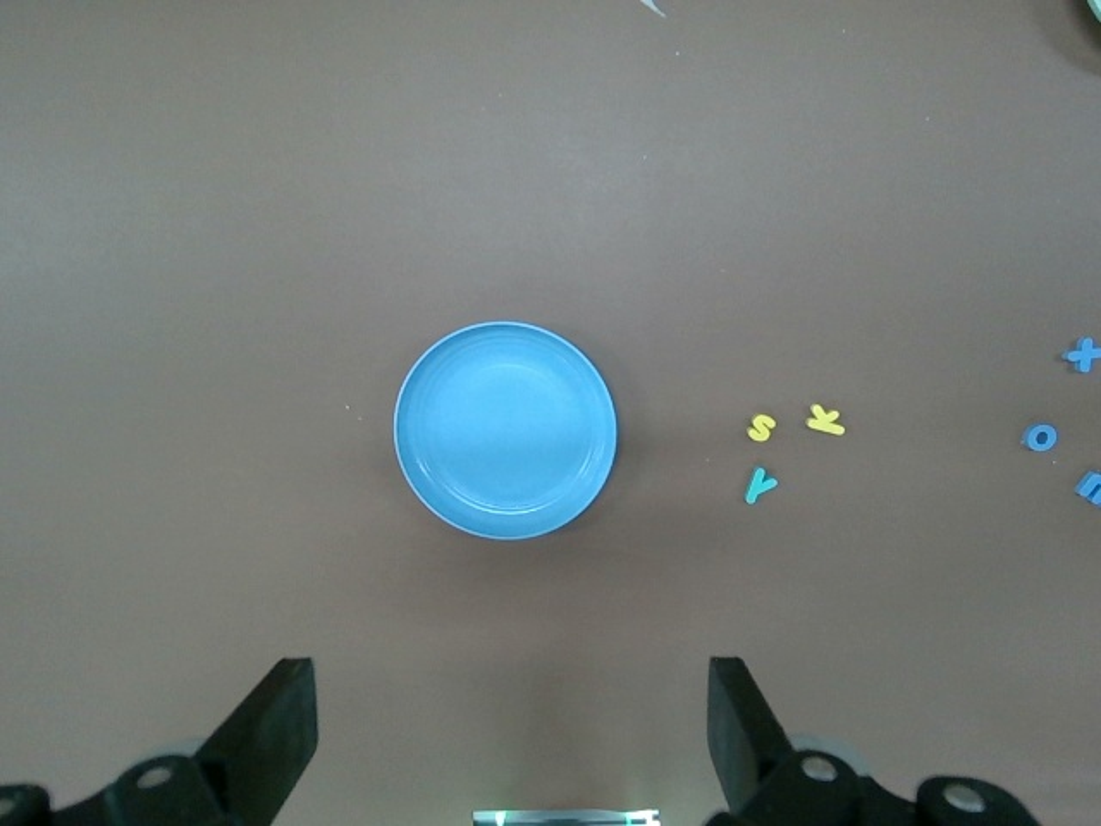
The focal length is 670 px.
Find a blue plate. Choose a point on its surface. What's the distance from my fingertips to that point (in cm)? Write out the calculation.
Where the fingertips would meet: at (514, 672), depth ≈ 16.4 cm
Blue plate: at (504, 432), depth ≈ 61.1 cm
Forward = object depth - fingertip depth = 61.1 - 16.4 = 44.7 cm
Right of the fingertips ≈ -3.6 cm
Down from the fingertips ≈ -5.1 cm
Total distance = √(forward² + right² + down²) = √(44.7² + (-3.6)² + (-5.1)²) = 45.1 cm
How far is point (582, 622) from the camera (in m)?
0.651
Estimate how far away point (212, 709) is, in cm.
69.0
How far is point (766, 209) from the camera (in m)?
0.568
